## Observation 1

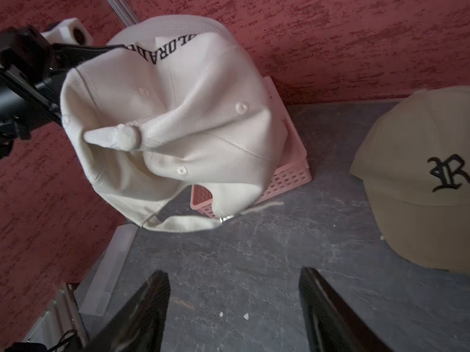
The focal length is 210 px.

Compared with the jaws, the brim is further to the right in the image.
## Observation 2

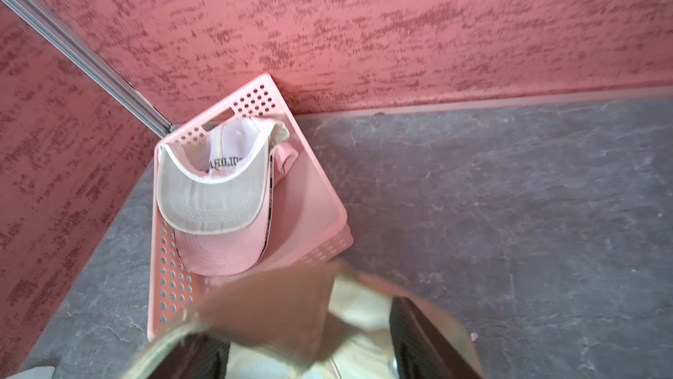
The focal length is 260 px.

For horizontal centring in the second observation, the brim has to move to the right.
